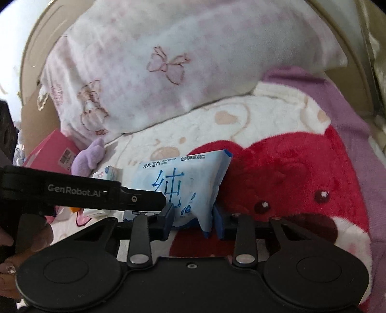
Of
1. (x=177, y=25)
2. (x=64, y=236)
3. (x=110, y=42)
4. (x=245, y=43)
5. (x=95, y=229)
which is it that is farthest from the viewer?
(x=110, y=42)

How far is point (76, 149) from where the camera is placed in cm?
38.6

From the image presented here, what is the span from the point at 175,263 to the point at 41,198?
81 mm

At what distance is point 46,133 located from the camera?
54.1 centimetres

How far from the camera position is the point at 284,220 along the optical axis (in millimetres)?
85

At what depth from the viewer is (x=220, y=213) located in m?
0.113

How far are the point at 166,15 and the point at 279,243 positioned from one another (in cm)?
32.0

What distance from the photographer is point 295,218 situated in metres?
0.108

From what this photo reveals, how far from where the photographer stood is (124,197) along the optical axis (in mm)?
129

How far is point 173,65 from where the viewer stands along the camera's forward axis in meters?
0.238

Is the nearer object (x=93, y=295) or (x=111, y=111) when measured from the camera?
(x=93, y=295)

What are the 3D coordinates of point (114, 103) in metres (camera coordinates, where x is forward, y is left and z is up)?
(0.308, 0.150, 0.123)

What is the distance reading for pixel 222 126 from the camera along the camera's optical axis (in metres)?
0.220

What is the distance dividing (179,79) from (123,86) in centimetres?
11.4

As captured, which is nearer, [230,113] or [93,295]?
[93,295]

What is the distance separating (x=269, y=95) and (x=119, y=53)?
10.69 inches

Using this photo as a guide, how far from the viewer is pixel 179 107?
0.278 m

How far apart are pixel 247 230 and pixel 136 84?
0.287 m

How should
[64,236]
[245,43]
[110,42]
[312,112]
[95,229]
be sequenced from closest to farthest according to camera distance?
[95,229] → [312,112] → [245,43] → [64,236] → [110,42]

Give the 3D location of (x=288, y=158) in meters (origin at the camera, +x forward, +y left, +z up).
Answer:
(0.144, -0.086, 0.008)

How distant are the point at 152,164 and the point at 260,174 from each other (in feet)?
0.363

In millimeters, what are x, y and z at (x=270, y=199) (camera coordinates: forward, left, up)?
(130, -61, -25)

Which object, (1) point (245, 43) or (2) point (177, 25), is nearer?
(1) point (245, 43)
